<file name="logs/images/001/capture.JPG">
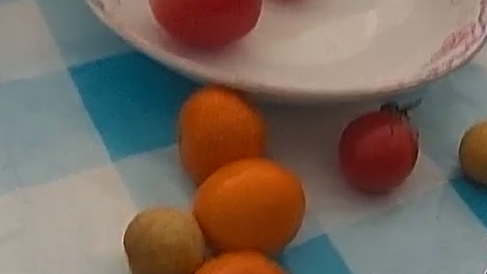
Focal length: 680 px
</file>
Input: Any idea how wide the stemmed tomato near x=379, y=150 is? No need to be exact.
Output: That'd be about 32 mm.
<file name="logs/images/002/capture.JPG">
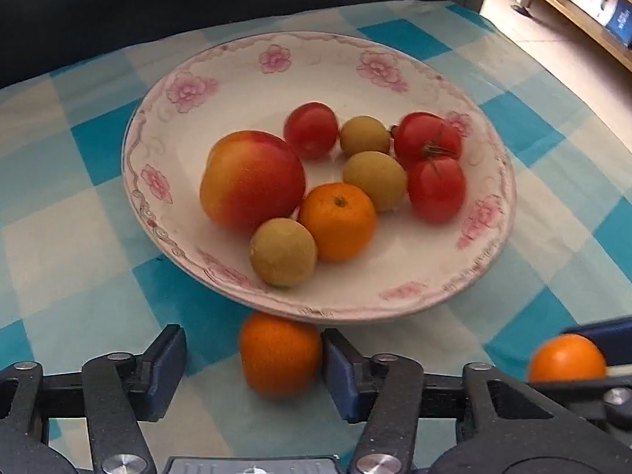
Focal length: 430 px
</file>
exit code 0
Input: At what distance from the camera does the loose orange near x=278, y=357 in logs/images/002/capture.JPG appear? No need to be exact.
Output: I'd say 138 mm.
